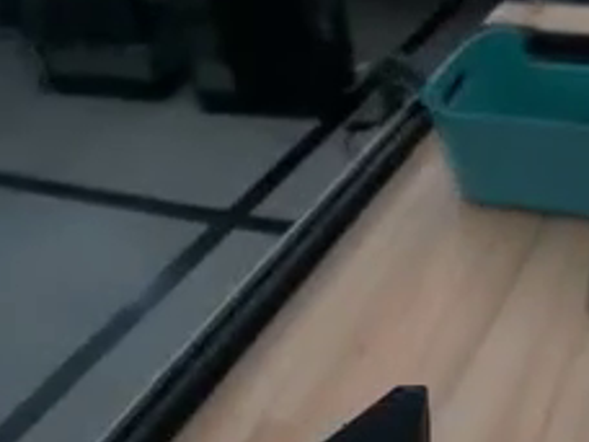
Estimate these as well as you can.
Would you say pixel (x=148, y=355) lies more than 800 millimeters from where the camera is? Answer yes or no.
yes
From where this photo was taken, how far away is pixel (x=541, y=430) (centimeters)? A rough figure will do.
40
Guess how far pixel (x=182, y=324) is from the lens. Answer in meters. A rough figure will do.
1.89
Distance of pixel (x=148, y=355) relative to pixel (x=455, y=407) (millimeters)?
1464
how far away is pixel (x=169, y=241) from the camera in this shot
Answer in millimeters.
2193
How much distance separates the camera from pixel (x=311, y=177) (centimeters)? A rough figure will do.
232
